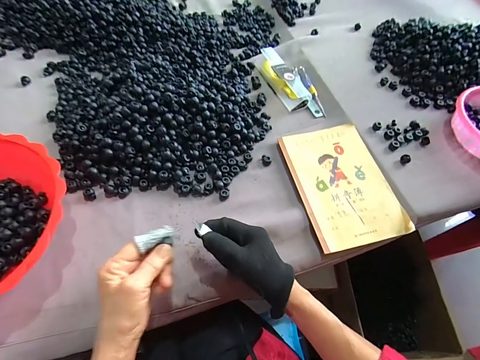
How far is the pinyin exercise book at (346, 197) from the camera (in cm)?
42.8
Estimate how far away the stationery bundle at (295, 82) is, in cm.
54.0
